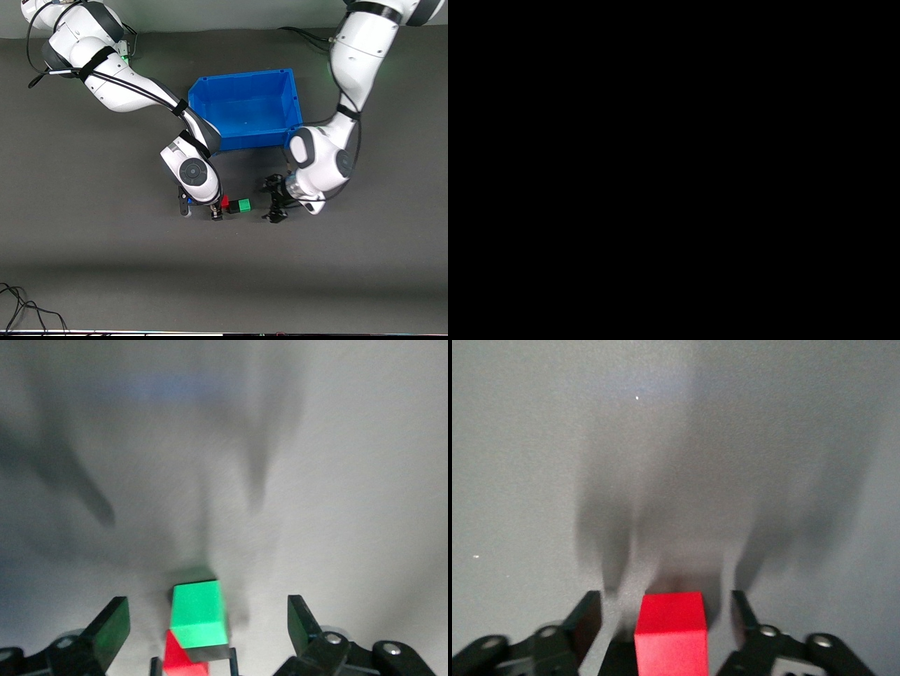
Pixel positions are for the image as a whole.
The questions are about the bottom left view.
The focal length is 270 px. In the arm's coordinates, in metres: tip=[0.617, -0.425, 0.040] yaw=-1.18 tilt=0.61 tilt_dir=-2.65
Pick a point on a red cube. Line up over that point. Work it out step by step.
Red cube: pixel (183, 658)
Going straight down, the gripper lands at: (207, 557)
Error right in the picture ~ -0.026 m
Error up in the picture ~ -0.086 m
Picture right, in the arm's axes = (cos(yaw), sin(yaw)) = (cos(-1.18), sin(-1.18)) = (0.381, -0.925)
Picture up, in the arm's axes = (-sin(yaw), cos(yaw)) = (0.925, 0.381)
Move = error right * picture right + error up * picture up = -0.026 * (0.381, -0.925) + (-0.086) * (0.925, 0.381) = (-0.089, -0.009) m
Goal = tip + move = (0.617, -0.425) + (-0.089, -0.009) = (0.528, -0.434) m
Length of the move = sqrt((-0.089)**2 + (-0.009)**2) = 0.089 m
Lined up already (within 0.02 m)? 0.089 >= 0.02, so no
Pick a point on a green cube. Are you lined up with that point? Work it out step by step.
Green cube: pixel (199, 614)
Going straight down, the gripper lands at: (207, 557)
Error right in the picture ~ -0.007 m
Error up in the picture ~ -0.022 m
Picture right, in the arm's axes = (cos(yaw), sin(yaw)) = (cos(-1.18), sin(-1.18)) = (0.381, -0.925)
Picture up, in the arm's axes = (-sin(yaw), cos(yaw)) = (0.925, 0.381)
Move = error right * picture right + error up * picture up = -0.007 * (0.381, -0.925) + (-0.022) * (0.925, 0.381) = (-0.023, -0.002) m
Goal = tip + move = (0.617, -0.425) + (-0.023, -0.002) = (0.594, -0.427) m
Length of the move = sqrt((-0.023)**2 + (-0.002)**2) = 0.023 m
Lined up (within 0.02 m)? 0.023 >= 0.02, so no
